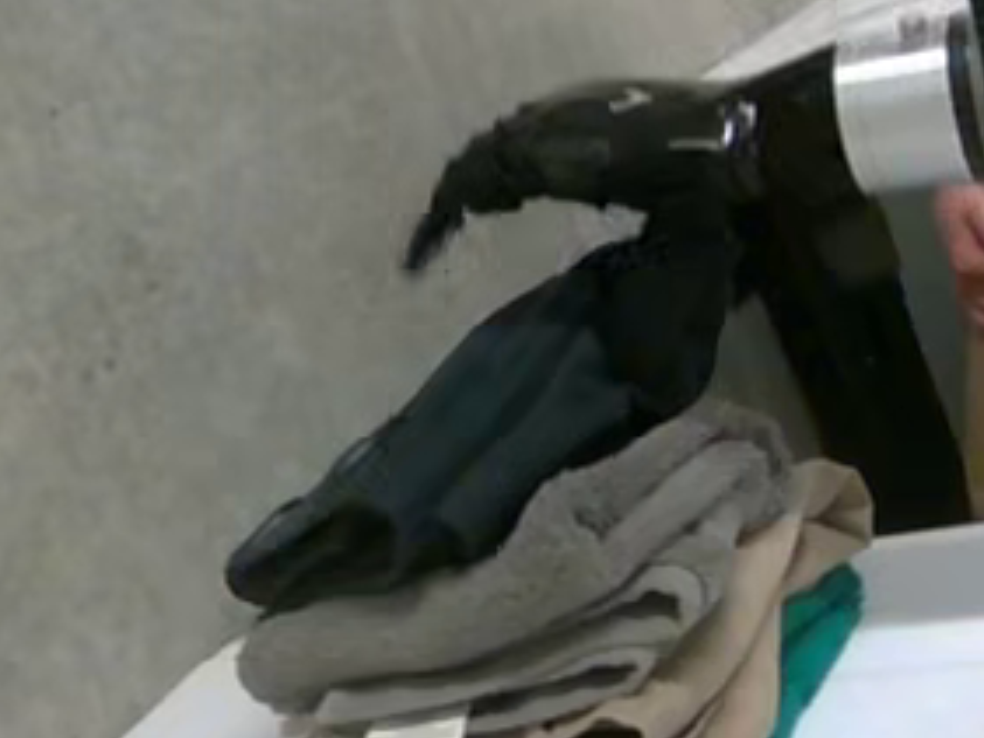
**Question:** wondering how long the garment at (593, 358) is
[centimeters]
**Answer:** Around 25.6 centimeters

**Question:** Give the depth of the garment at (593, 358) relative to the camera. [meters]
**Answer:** Around 0.582 meters

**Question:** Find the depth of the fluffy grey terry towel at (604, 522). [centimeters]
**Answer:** Around 51.5 centimeters

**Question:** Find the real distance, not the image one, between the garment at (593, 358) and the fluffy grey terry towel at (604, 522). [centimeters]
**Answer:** Around 8.5 centimeters

